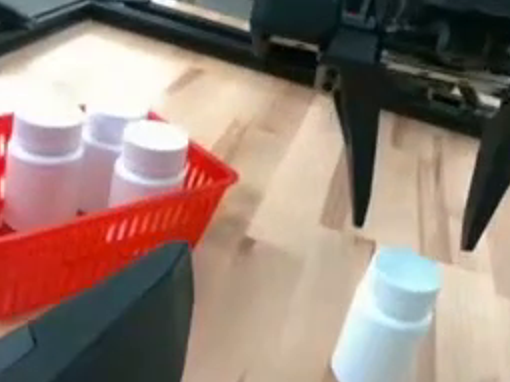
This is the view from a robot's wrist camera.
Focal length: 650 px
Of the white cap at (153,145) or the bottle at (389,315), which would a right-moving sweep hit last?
the bottle
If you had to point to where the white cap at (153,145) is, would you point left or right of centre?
left
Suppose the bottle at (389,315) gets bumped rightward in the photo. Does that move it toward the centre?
no
